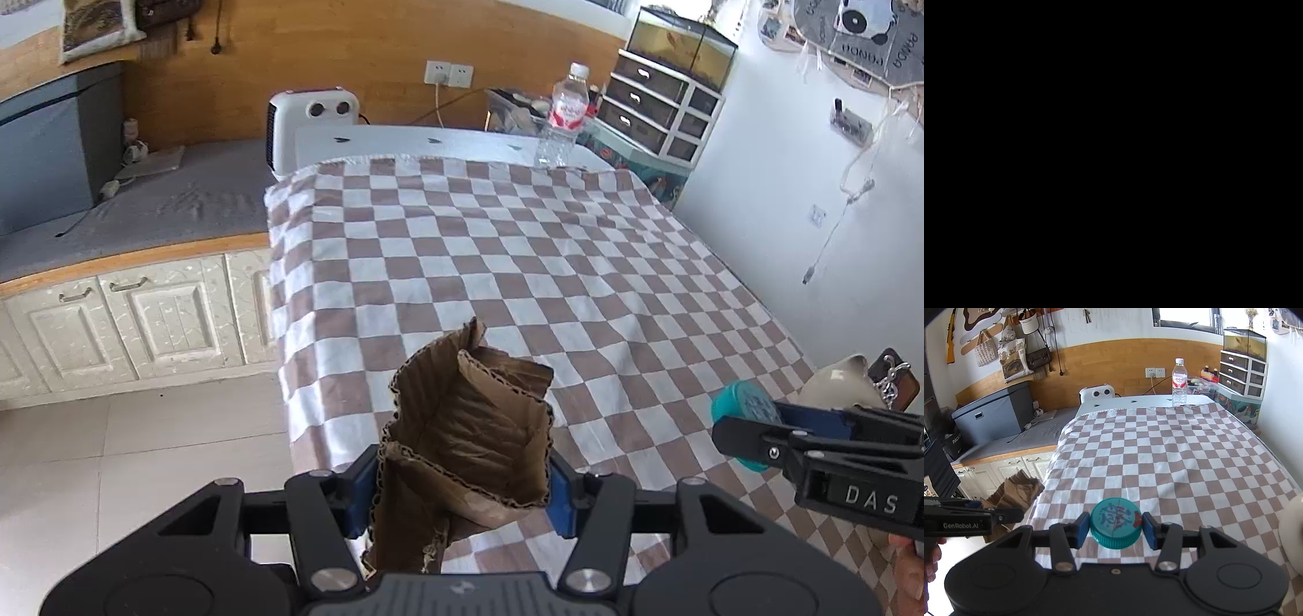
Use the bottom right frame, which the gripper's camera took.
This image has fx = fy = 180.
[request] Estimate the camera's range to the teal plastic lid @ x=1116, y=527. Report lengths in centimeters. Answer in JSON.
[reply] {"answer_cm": 12.5}
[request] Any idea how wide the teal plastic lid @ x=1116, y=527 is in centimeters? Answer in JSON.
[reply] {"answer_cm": 3.8}
